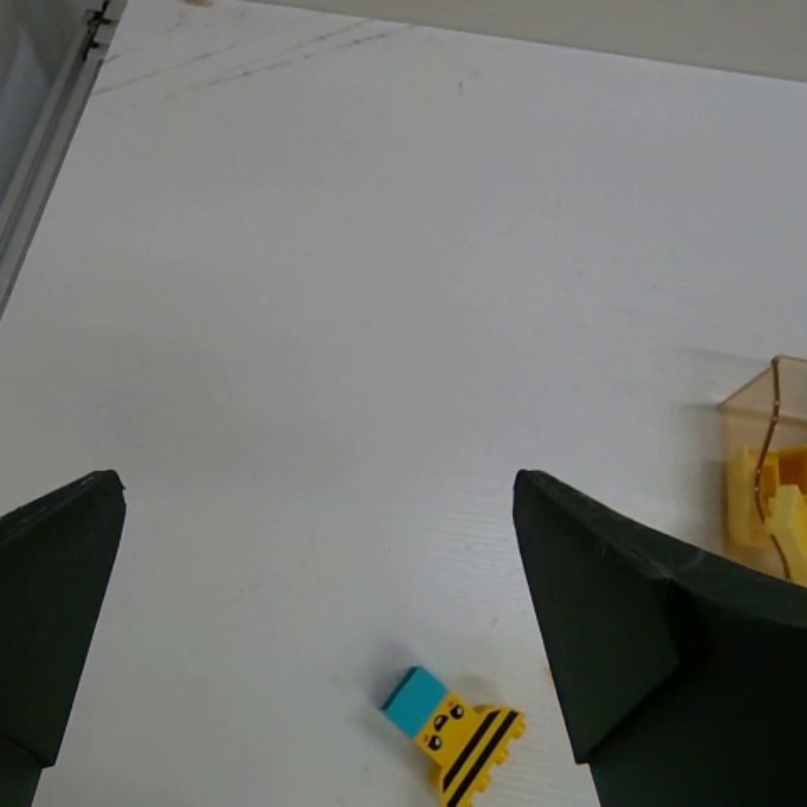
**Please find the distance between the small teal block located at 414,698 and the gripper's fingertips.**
23.6cm.

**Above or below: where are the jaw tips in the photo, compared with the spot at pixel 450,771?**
Above.

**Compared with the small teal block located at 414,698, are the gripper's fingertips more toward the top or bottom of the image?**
Top.

